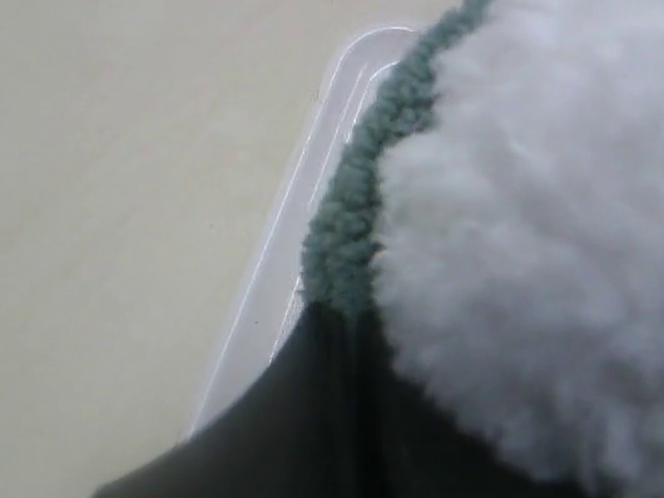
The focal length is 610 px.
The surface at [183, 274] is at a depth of 256 mm.
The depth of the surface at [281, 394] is 83 mm.
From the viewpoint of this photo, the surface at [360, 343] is 101 mm away.
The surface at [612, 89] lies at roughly 85 mm from the camera.
